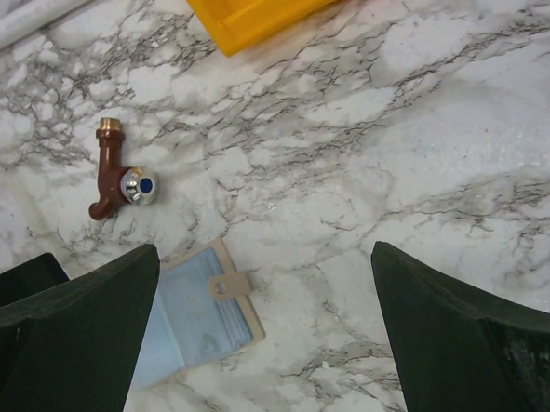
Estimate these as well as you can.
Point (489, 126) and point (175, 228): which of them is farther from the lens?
point (175, 228)
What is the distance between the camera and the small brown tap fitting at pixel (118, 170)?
~358mm
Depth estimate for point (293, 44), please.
~328mm
